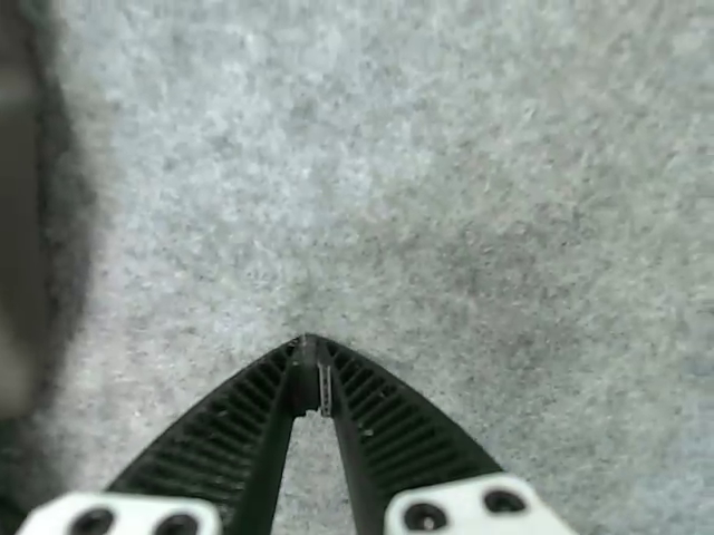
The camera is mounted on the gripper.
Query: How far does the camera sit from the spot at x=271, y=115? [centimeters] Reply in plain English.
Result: The spot at x=271, y=115 lies at roughly 10 centimeters from the camera.
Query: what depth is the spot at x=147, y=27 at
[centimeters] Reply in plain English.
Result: The range from the camera to the spot at x=147, y=27 is 10 centimeters.
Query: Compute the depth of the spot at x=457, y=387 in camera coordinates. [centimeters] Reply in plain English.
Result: Seen from the camera, the spot at x=457, y=387 lies at a depth of 12 centimeters.
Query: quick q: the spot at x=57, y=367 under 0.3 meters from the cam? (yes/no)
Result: yes
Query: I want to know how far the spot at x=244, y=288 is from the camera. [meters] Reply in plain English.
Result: Looking through the camera, the spot at x=244, y=288 is about 0.11 meters away.
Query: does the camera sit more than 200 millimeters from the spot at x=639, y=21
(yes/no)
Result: no
